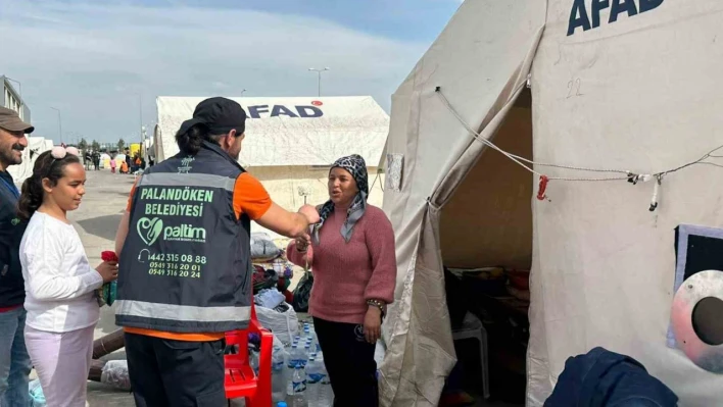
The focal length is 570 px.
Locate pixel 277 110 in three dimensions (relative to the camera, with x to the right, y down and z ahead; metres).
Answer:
(-1.78, -1.97, 12.02)

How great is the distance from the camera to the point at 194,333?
220cm

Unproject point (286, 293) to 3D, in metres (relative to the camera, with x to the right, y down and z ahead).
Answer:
(-0.95, 1.13, 7.16)

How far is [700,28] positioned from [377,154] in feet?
32.6

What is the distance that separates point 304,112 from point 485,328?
8.11 meters

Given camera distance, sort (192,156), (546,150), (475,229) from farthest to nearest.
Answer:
(475,229) > (546,150) > (192,156)

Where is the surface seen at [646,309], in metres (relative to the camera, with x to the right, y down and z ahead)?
(1.15, 0.43, 2.28)

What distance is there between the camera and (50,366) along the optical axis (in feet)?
9.26

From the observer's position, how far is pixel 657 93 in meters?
2.24

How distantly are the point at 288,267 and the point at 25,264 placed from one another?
5345 millimetres

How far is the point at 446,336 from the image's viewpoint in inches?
161

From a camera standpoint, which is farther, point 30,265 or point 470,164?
point 470,164

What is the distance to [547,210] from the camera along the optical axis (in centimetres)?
287

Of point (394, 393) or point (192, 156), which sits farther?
point (394, 393)

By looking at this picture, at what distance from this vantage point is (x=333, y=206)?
353 cm

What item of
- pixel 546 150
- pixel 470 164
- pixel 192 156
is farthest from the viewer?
pixel 470 164

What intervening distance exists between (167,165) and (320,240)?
50.7 inches

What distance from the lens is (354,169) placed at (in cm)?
336

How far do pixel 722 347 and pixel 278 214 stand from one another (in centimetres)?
170

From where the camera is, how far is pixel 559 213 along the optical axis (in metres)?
2.79

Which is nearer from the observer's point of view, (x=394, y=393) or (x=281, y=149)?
(x=394, y=393)

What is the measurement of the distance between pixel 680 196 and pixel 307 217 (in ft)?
4.94

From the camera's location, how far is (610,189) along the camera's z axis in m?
2.47
